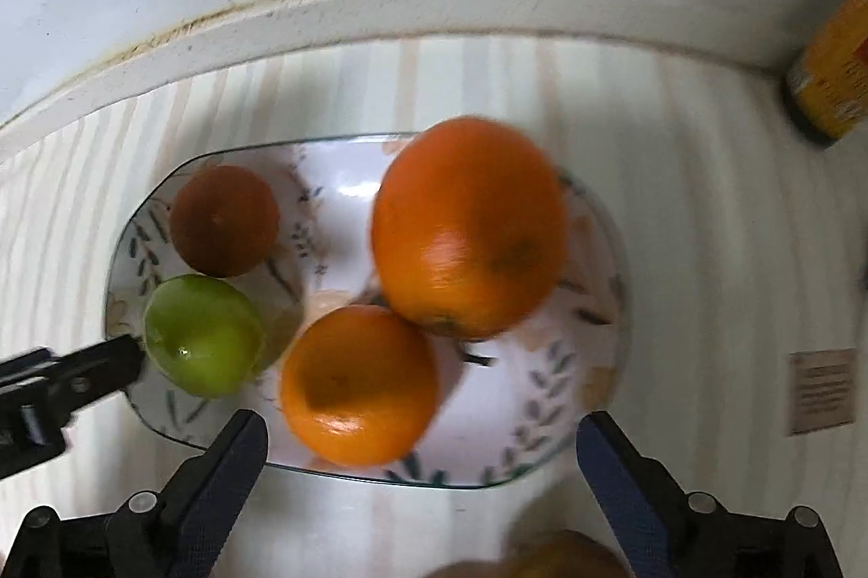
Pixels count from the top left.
With y measured downward from the top of the image, whose center has the higher y number, the small orange at pixel <359, 385> or the large orange at pixel <469, 236>?
Answer:
the small orange
If you crop this photo a little at a time from the top edge, which of the large orange at pixel <469, 236> or the small orange at pixel <359, 385> gets cut off first?
Answer:
the large orange
